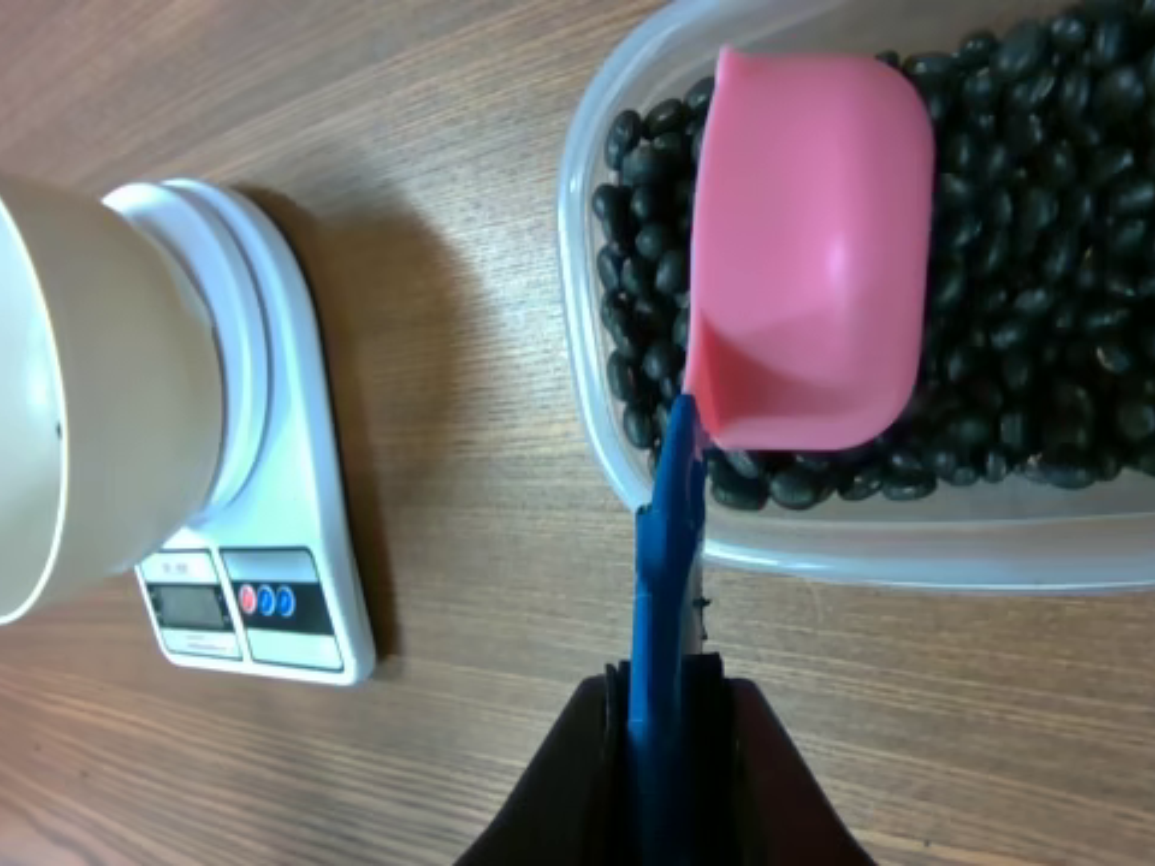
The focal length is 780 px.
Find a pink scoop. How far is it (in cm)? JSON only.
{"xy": [812, 217], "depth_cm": 12.8}
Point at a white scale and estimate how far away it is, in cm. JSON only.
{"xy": [251, 585], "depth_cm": 33.7}
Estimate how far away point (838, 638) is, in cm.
22.9
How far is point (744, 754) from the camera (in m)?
0.072
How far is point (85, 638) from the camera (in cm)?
46.7
